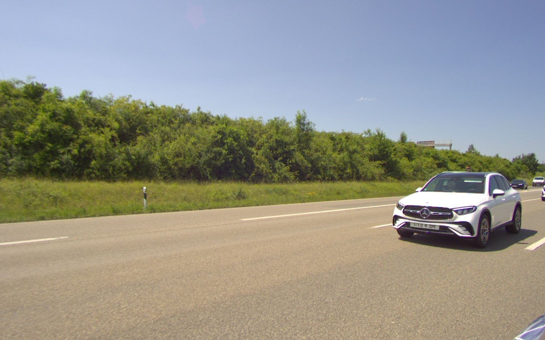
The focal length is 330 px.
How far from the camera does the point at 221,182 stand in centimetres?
2336

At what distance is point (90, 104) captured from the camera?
23.6 metres

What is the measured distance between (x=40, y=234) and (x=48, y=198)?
273 inches

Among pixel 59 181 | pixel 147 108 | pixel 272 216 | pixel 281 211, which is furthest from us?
pixel 147 108

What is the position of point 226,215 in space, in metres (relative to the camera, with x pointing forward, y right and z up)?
(12.61, -1.79, -1.69)

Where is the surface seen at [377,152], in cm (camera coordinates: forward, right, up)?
(4128, 1309, 206)

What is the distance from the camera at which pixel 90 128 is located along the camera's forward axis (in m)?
21.6

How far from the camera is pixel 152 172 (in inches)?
853

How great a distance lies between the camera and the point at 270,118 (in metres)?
37.4

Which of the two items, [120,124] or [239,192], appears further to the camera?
[120,124]

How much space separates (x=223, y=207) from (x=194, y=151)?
967 cm

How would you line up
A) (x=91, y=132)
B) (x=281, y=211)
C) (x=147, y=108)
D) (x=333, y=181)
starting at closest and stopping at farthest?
(x=281, y=211) → (x=91, y=132) → (x=147, y=108) → (x=333, y=181)

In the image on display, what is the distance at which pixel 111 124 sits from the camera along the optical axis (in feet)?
69.8

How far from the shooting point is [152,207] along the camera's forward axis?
13609 millimetres

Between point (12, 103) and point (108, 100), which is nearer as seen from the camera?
point (12, 103)

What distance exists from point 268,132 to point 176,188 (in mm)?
14589

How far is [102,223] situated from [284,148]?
21.6 metres

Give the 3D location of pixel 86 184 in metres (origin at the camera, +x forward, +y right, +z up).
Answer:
(16.72, -9.64, -0.74)

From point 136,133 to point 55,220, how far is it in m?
14.3

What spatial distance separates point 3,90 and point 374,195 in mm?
26255

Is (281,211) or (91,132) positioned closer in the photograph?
(281,211)

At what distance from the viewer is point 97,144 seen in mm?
19657

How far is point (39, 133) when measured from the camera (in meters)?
18.1
